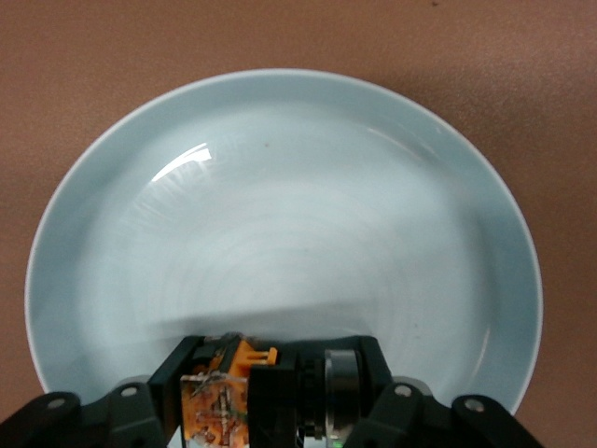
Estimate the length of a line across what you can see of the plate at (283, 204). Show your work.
Actual span ≈ 16.8 cm
Edges: (36, 232), (532, 243)
Apparent span = √((532 − 36)² + (243 − 232)²) = 496 px
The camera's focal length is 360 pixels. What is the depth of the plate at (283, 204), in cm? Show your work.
Distance from the camera = focal length × actual span / apparent span = 360 × 16.8 / 496 = 12.2 cm
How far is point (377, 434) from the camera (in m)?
0.086
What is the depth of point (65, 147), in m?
0.135
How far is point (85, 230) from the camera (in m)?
0.131
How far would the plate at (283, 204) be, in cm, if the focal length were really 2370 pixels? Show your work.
Distance from the camera = focal length × actual span / apparent span = 2370 × 16.8 / 496 = 80.3 cm
